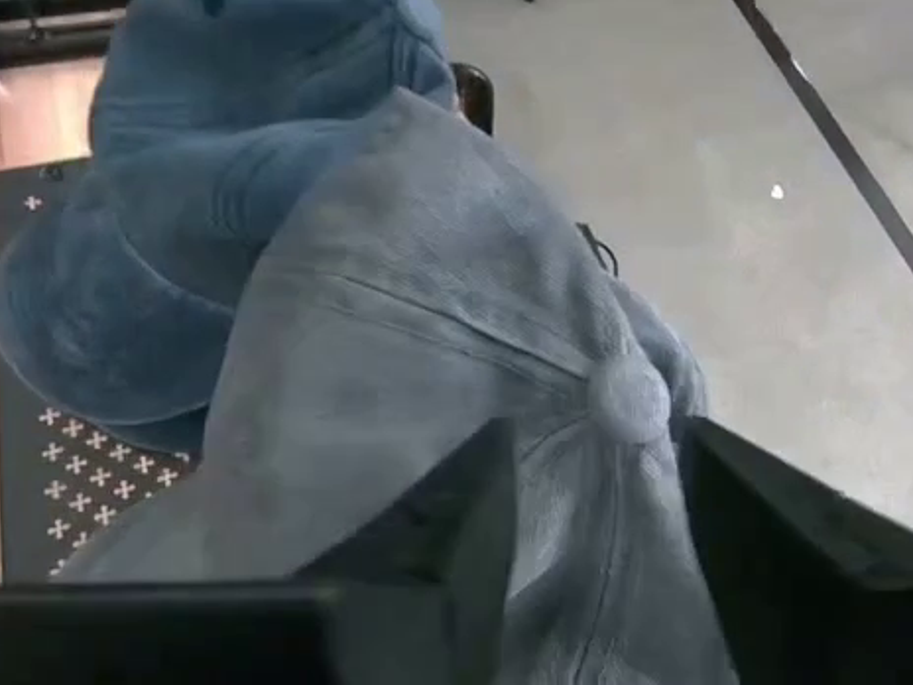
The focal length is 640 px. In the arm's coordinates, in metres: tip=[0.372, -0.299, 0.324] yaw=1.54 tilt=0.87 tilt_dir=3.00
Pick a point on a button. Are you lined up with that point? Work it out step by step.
Button: at (628, 396)
Spot straight below the gripper: (596, 458)
Error right in the image ~ 0.006 m
Error up in the image ~ 0.010 m
Image right, in the arm's axes = (cos(yaw), sin(yaw)) = (cos(1.54), sin(1.54)) = (0.031, 1.000)
Image up, in the arm's axes = (-sin(yaw), cos(yaw)) = (-1.000, 0.031)
Move = error right * image right + error up * image up = 0.006 * (0.031, 1.000) + 0.010 * (-1.000, 0.031) = (-0.010, 0.006) m
Target = tip + move = (0.372, -0.299) + (-0.010, 0.006) = (0.362, -0.293) m
Distance to move = sqrt((-0.010)**2 + 0.006**2) = 0.012 m
Lined up (within 0.02 m)? 0.012 < 0.02, so yes
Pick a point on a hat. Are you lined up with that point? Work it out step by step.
Hat: at (437, 317)
Spot straight below the gripper: (596, 458)
Error right in the image ~ -0.031 m
Error up in the image ~ 0.021 m
Image right, in the arm's axes = (cos(yaw), sin(yaw)) = (cos(1.54), sin(1.54)) = (0.031, 1.000)
Image up, in the arm's axes = (-sin(yaw), cos(yaw)) = (-1.000, 0.031)
Move = error right * image right + error up * image up = -0.031 * (0.031, 1.000) + 0.021 * (-1.000, 0.031) = (-0.022, -0.030) m
Target = tip + move = (0.372, -0.299) + (-0.022, -0.030) = (0.350, -0.329) m
Distance to move = sqrt((-0.022)**2 + (-0.030)**2) = 0.037 m
Lined up (within 0.02 m)? 0.037 >= 0.02, so no
